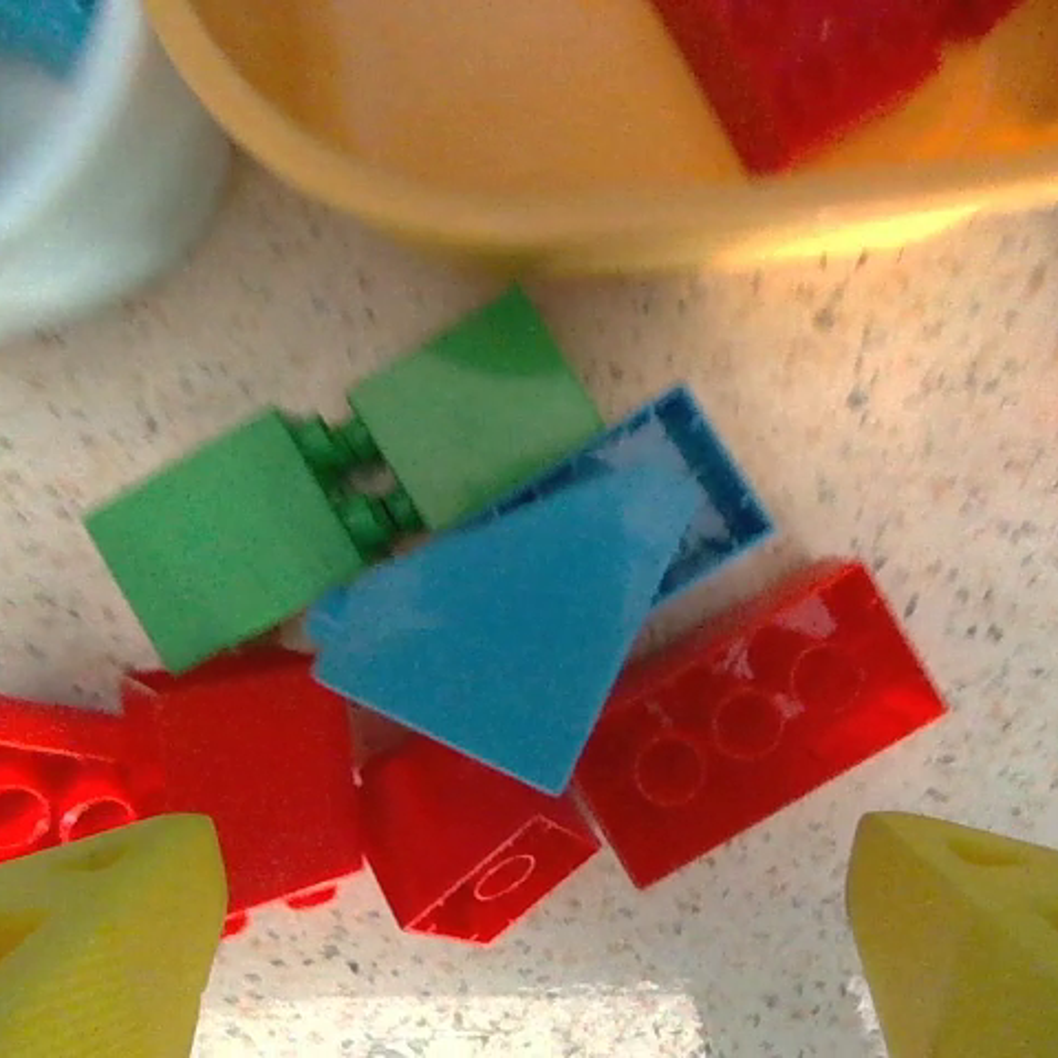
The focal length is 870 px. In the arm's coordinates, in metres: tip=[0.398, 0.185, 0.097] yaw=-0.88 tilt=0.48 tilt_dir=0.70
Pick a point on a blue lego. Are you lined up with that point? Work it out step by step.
Blue lego: pixel (490, 638)
Spot straight below the gripper: (534, 793)
Gap right in the image ≈ -0.006 m
Gap up in the image ≈ 0.021 m
Image right, in the arm's axes = (cos(yaw), sin(yaw)) = (cos(-0.88), sin(-0.88)) = (0.637, -0.771)
Image up, in the arm's axes = (-sin(yaw), cos(yaw)) = (0.771, 0.637)
Move = gap right × image right + gap up × image up = -0.006 × (0.637, -0.771) + 0.021 × (0.771, 0.637) = (0.012, 0.018) m
Target = tip + move = (0.398, 0.185) + (0.012, 0.018) = (0.410, 0.203) m
Length of the move = √(0.012² + 0.018²) = 0.022 m
Lined up (within 0.02 m)? 0.022 ≥ 0.02, so no
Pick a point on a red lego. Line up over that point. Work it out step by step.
Red lego: pixel (805, 682)
Spot straight below the gripper: (534, 793)
Gap right in the image ≈ 0.048 m
Gap up in the image ≈ 0.010 m
Image right, in the arm's axes = (cos(yaw), sin(yaw)) = (cos(-0.88), sin(-0.88)) = (0.637, -0.771)
Image up, in the arm's axes = (-sin(yaw), cos(yaw)) = (0.771, 0.637)
Move = gap right × image right + gap up × image up = 0.048 × (0.637, -0.771) + 0.010 × (0.771, 0.637) = (0.038, -0.031) m
Target = tip + move = (0.398, 0.185) + (0.038, -0.031) = (0.436, 0.154) m
Length of the move = √(0.038² + (-0.031)²) = 0.049 m
Lined up before the move (within 0.02 m)? 0.049 ≥ 0.02, so no
